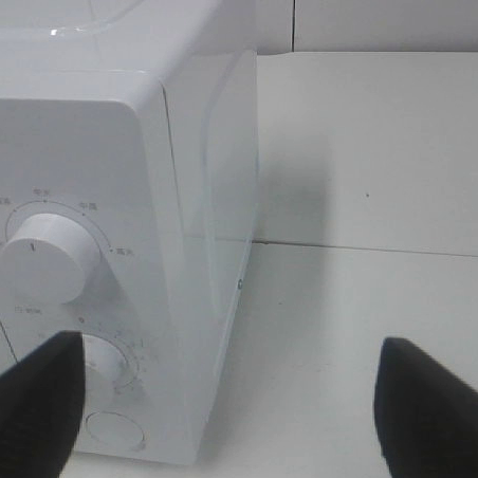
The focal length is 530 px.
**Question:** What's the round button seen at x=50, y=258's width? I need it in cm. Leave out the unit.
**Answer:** 3.5

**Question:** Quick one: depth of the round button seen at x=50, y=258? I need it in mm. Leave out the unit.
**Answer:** 220

